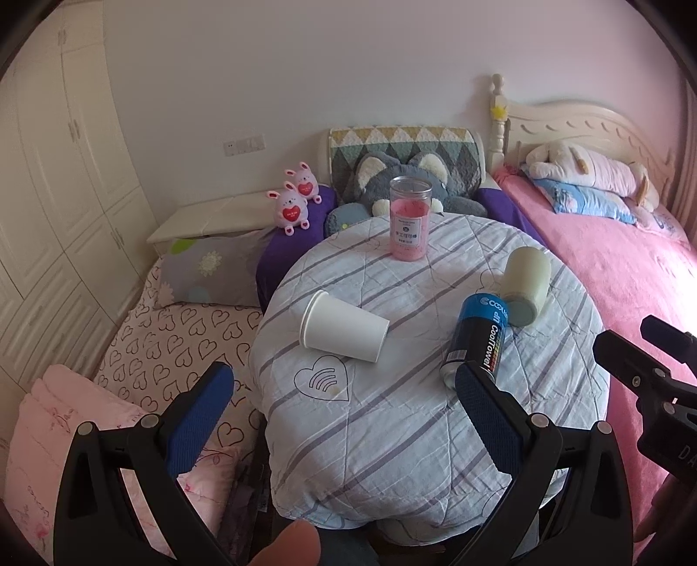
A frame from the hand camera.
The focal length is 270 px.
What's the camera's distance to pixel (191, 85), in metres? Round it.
Pixel (191, 85) sits about 1.00 m away.
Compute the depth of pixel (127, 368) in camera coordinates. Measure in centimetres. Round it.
83 cm, roughly.
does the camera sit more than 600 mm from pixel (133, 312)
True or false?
True.
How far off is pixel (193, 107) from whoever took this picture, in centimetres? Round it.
Maybe 109 cm.
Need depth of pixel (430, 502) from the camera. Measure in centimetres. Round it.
Close to 18 cm.
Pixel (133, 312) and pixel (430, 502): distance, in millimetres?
It's about 1462 mm.
